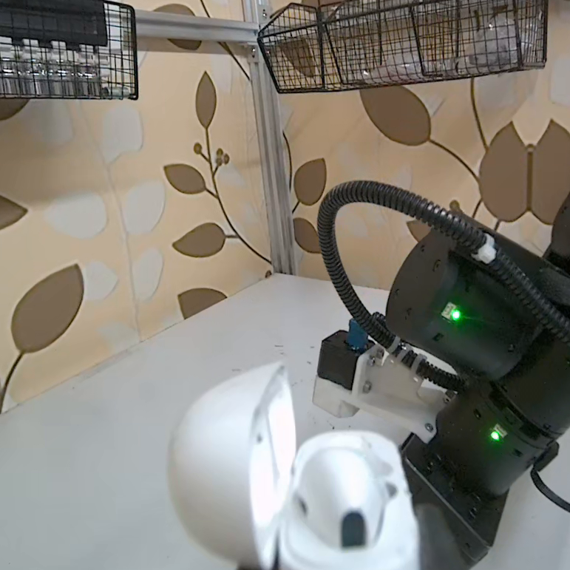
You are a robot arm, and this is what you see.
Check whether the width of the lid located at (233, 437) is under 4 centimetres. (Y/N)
Y.
